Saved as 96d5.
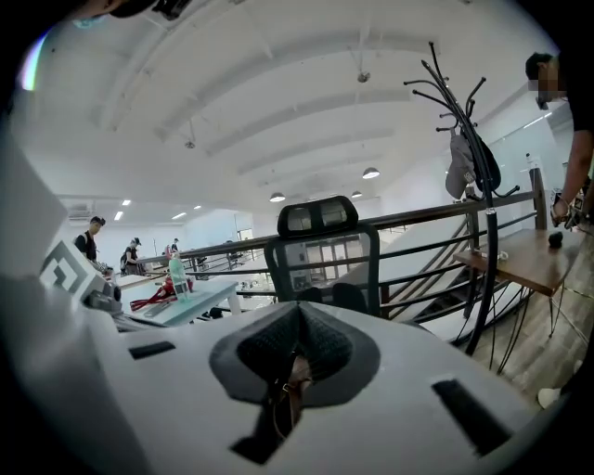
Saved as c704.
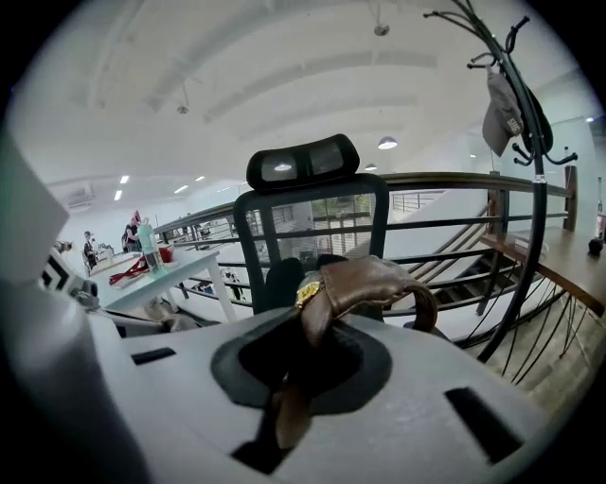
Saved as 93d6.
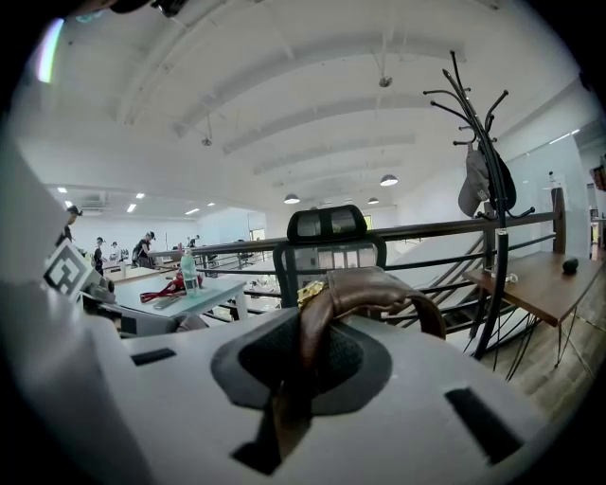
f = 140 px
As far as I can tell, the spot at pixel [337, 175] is 4776 mm from the camera.
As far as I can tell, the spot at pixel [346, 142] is 3460 mm from the camera.
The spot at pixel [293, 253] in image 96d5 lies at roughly 623 mm from the camera.
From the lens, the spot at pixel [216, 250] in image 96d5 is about 1051 mm away.
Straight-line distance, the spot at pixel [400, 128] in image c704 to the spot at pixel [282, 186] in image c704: 5084 mm.
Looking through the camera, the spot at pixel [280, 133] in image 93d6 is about 3071 mm away.
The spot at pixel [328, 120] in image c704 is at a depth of 3329 mm.
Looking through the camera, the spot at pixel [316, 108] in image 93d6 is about 2429 mm away.
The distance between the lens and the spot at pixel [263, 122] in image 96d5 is 2725 mm.
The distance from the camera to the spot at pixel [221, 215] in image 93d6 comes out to 6162 mm.
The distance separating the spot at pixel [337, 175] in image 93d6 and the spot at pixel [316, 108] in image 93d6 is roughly 2585 mm.
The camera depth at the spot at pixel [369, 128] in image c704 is 3395 mm.
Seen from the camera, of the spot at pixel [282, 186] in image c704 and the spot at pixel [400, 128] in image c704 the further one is the spot at pixel [400, 128] in image c704.
